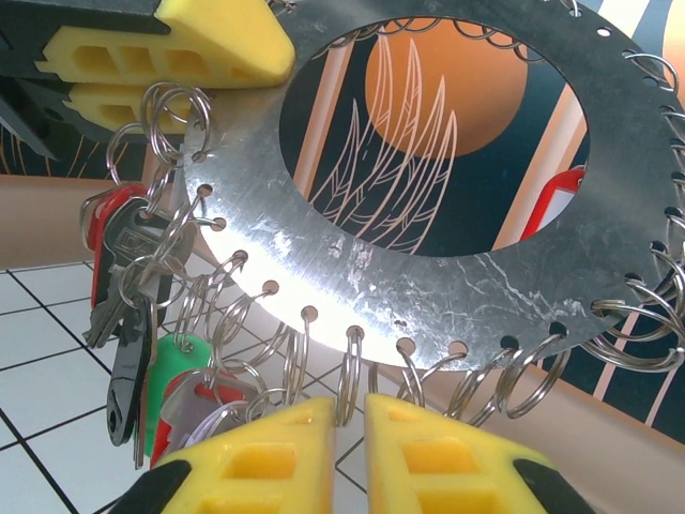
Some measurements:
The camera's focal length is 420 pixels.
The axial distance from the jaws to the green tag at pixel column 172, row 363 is 2.5 cm.
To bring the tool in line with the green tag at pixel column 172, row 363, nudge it left.
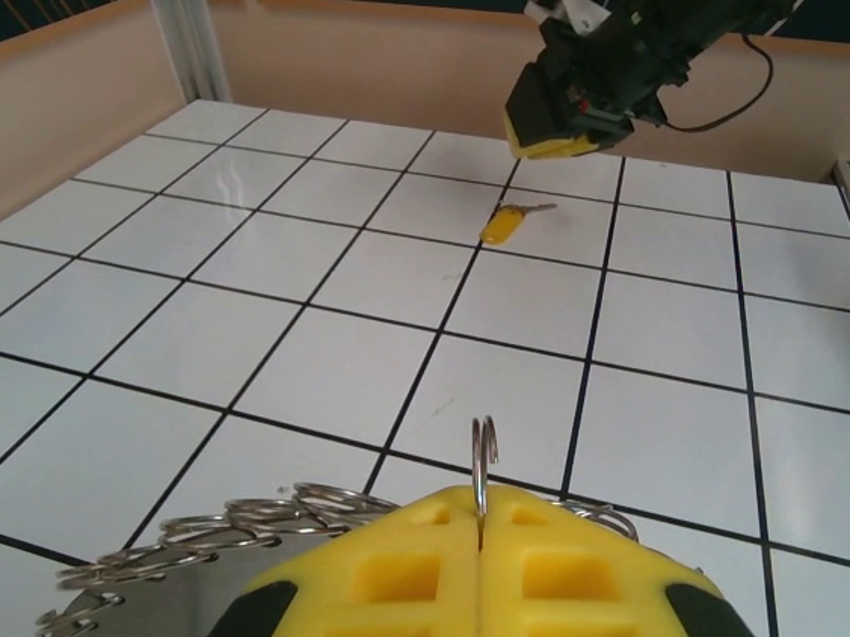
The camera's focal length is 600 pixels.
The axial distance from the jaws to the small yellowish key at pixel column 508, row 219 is 41.4 cm.
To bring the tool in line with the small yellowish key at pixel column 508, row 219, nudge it right.
